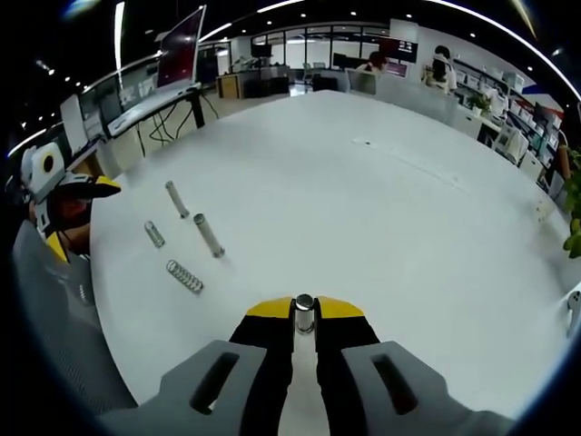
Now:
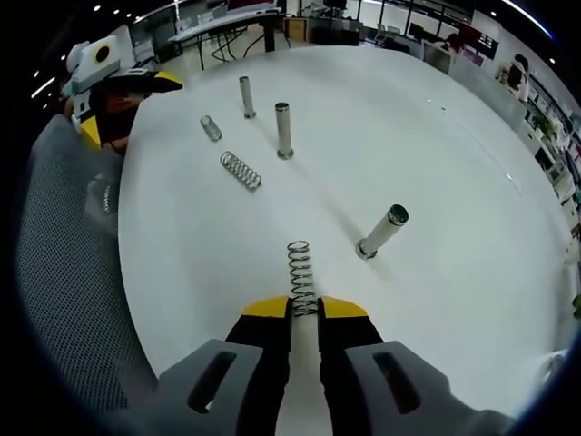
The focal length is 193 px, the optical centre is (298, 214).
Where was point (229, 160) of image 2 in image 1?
[174, 268]
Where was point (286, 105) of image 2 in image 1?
[202, 217]
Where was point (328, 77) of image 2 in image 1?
[251, 150]
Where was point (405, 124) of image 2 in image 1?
[328, 181]
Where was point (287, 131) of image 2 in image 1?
[211, 235]
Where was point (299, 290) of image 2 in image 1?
hidden
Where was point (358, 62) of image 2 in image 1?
[281, 120]
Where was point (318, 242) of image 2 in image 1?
hidden
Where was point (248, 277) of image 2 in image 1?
hidden
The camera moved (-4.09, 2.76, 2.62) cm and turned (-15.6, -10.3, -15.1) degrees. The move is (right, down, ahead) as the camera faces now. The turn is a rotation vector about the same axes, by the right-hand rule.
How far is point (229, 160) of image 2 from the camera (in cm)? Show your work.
Match in image 1: (174, 268)
Lens distortion: too large to triangulate
Depth ≈ 18.4 cm
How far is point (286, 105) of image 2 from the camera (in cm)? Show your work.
Match in image 1: (202, 217)
Lens distortion: too large to triangulate
Depth ≈ 14.2 cm
